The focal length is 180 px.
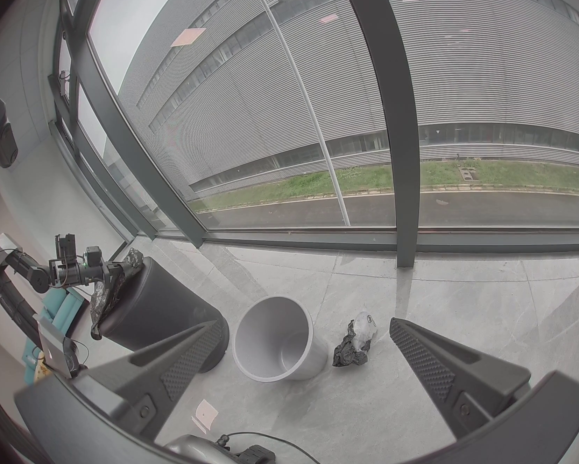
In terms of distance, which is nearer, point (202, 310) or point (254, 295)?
point (202, 310)

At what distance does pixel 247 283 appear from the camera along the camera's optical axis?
896 mm

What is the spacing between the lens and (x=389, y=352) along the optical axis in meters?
0.435

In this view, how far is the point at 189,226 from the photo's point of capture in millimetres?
1331

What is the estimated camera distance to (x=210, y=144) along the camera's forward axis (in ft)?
2.442

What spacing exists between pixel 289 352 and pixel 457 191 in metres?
0.784

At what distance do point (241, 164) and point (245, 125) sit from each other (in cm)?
18.1

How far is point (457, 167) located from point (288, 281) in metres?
0.770

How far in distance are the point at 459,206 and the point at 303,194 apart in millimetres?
600

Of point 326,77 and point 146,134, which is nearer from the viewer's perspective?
point 326,77

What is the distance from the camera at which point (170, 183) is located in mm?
1139

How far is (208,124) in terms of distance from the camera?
669 mm

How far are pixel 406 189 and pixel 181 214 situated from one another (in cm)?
140.9

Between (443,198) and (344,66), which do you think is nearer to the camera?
(344,66)

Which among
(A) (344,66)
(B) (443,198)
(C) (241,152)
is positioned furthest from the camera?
(C) (241,152)

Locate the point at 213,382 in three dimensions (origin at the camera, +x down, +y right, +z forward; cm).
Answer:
(60.2, -31.6, 57.6)

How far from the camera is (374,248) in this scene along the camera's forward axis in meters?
0.697

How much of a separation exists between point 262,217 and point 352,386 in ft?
2.772

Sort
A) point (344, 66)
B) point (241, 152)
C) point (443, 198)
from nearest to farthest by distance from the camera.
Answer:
1. point (344, 66)
2. point (443, 198)
3. point (241, 152)

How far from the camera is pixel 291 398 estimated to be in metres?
0.450

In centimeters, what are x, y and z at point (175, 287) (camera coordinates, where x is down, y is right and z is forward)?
(18.1, -37.9, 53.4)

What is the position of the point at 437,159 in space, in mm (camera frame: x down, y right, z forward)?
(-217, 438, 418)

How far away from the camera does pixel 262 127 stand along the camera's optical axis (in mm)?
594
